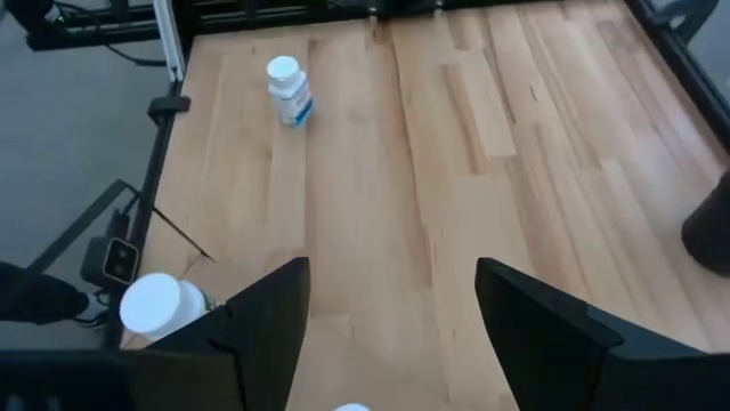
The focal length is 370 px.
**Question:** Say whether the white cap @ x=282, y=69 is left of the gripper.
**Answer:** yes

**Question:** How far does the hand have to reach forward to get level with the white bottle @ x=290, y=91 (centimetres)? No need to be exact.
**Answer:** ~39 cm

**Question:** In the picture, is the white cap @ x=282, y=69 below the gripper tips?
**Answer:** no

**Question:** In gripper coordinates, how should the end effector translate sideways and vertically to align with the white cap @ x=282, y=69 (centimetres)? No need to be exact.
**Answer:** 11 cm to the left, 6 cm up

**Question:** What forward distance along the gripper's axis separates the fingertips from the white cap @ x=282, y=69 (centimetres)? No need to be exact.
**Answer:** ~39 cm

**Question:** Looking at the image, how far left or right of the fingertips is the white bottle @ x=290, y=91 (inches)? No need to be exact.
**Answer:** 4 in to the left

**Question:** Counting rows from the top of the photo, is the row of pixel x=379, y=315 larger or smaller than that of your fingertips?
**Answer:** larger

